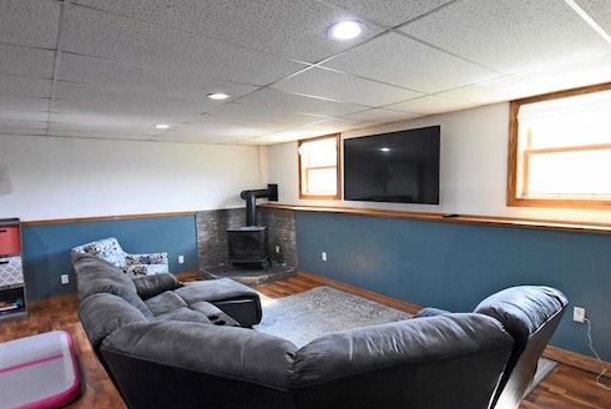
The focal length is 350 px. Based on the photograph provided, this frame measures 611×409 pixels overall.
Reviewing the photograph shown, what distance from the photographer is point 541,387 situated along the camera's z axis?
7.72ft

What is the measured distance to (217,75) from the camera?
7.48ft

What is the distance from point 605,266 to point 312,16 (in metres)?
2.69

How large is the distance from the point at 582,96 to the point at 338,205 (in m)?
3.09

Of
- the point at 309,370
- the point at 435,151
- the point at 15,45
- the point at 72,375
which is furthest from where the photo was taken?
the point at 435,151

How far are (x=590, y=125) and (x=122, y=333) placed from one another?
3.35 m

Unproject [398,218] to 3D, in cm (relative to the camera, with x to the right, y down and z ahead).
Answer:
(109, 17, 399)

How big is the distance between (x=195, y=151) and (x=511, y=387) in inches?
211

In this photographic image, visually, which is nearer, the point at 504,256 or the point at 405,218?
the point at 504,256

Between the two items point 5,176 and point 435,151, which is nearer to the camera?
point 435,151

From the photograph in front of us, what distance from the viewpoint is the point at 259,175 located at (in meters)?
6.51

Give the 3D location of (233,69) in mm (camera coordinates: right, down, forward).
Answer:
(-416, -806, 2157)

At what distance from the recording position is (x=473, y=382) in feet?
3.97

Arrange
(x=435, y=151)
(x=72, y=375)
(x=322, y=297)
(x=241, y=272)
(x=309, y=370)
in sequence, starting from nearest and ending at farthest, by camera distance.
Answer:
(x=309, y=370) < (x=72, y=375) < (x=435, y=151) < (x=322, y=297) < (x=241, y=272)

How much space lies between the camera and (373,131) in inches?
172

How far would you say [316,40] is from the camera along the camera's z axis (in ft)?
5.63

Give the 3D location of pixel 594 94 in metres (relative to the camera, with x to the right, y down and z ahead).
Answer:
(2.21, -0.84, 2.52)

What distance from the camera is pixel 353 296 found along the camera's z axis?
450 centimetres

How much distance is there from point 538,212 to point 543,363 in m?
1.24

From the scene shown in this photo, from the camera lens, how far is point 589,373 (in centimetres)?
247

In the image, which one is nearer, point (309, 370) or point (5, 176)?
point (309, 370)

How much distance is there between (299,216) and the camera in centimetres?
558

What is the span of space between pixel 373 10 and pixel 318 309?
334 cm
